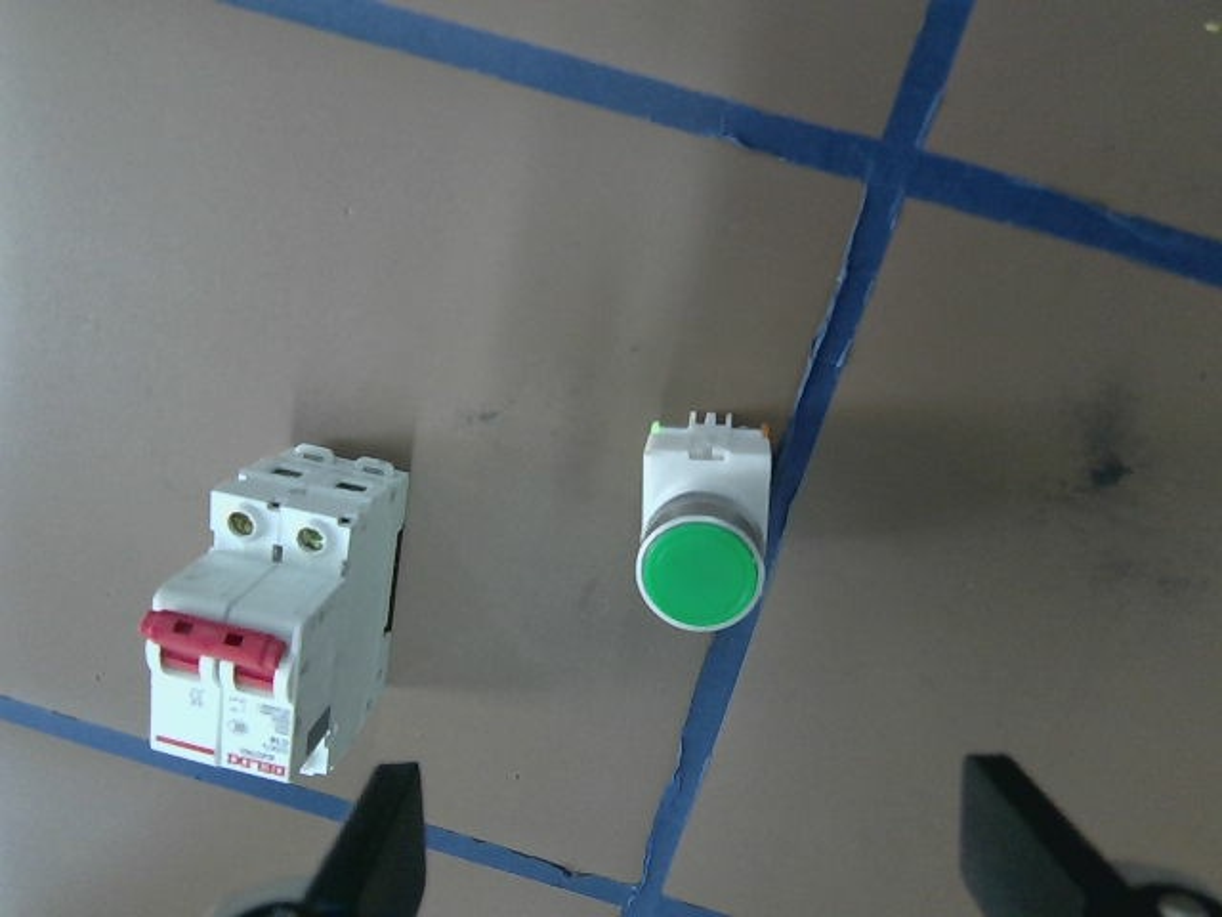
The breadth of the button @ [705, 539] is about 2.6 cm.
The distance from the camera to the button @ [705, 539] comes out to 18.4 cm.
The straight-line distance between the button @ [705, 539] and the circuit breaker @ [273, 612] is 9.9 cm.
